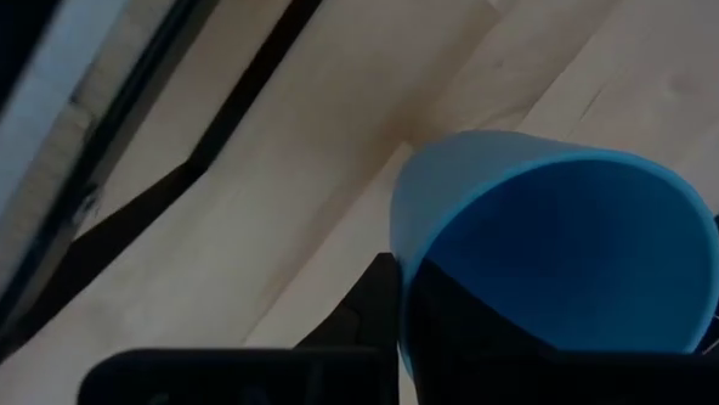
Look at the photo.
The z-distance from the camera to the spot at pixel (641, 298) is 0.11 meters.
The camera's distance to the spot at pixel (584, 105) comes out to 0.21 meters.
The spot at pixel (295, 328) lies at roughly 0.24 meters from the camera.
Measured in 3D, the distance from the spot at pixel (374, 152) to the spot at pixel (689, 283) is 0.14 meters.
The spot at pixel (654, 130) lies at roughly 0.22 meters from the camera.
